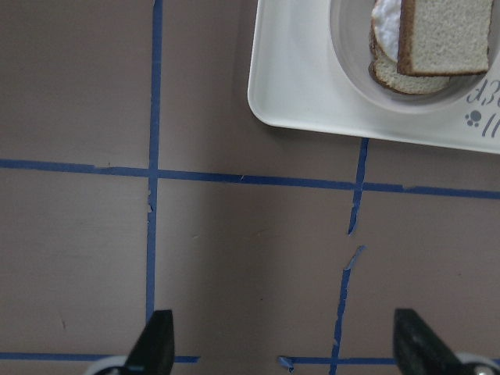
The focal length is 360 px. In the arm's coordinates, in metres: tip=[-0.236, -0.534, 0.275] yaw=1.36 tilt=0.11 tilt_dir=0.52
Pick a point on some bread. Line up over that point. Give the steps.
Bread: pixel (443, 33)
Going straight down, the gripper lands at: (246, 195)
Offset right in the picture: about 0.194 m
Offset up in the picture: about 0.170 m
Picture right, in the arm's axes = (cos(yaw), sin(yaw)) = (cos(1.36), sin(1.36)) = (0.209, 0.978)
Picture up, in the arm's axes = (-sin(yaw), cos(yaw)) = (-0.978, 0.209)
Move = offset right * picture right + offset up * picture up = 0.194 * (0.209, 0.978) + 0.170 * (-0.978, 0.209) = (-0.126, 0.225) m
Goal = tip + move = (-0.236, -0.534) + (-0.126, 0.225) = (-0.362, -0.309) m
Distance to move = sqrt((-0.126)^2 + 0.225^2) = 0.258 m
Already lined up (within 0.02 m)? 0.258 >= 0.02, so no
